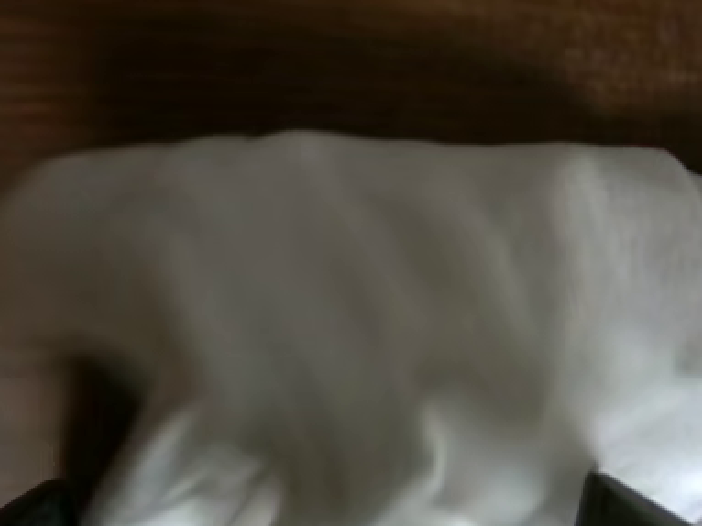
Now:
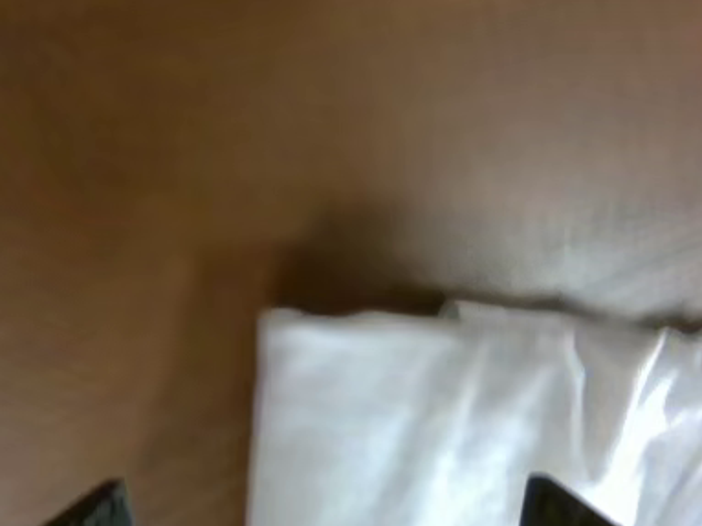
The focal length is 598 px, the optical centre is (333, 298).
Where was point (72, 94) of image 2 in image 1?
out of view
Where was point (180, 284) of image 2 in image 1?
out of view
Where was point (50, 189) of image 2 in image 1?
out of view
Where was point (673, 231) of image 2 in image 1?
out of view
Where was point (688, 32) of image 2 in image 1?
out of view
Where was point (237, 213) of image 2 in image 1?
out of view
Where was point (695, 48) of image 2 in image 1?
out of view
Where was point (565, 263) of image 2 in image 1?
out of view
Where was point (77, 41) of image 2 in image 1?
out of view
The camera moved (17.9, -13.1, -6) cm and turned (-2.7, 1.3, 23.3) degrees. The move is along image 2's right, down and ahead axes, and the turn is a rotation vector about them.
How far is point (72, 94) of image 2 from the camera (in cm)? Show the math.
Same point in image 1: out of view, so can't triangulate
Depth ≈ 15.5 cm
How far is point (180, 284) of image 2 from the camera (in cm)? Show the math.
Same point in image 1: out of view, so can't triangulate
Depth ≈ 17.8 cm
